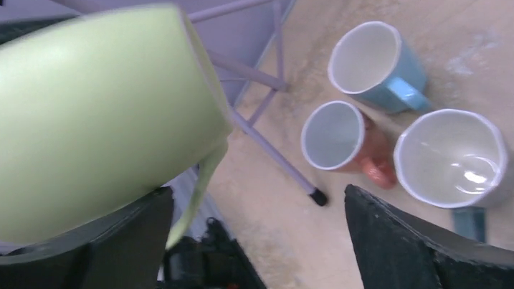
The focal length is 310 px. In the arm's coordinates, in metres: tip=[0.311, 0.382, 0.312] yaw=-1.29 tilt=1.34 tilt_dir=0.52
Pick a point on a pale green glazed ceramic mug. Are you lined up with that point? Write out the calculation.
Pale green glazed ceramic mug: pixel (88, 106)
Spot straight below the gripper: (448, 256)
Offset right in the image: about 0.001 m
Offset up in the image: about 0.021 m
Image right, in the arm's axes = (cos(yaw), sin(yaw)) = (cos(-1.29), sin(-1.29)) = (0.277, -0.961)
Image up, in the arm's axes = (-sin(yaw), cos(yaw)) = (0.961, 0.277)
Move = offset right * image right + offset up * image up = 0.001 * (0.277, -0.961) + 0.021 * (0.961, 0.277) = (0.020, 0.005) m
Goal = tip + move = (0.311, 0.382) + (0.020, 0.005) = (0.331, 0.387) m
Distance to move = sqrt(0.020^2 + 0.005^2) = 0.021 m
Lined up (within 0.02 m)? 0.021 >= 0.02, so no
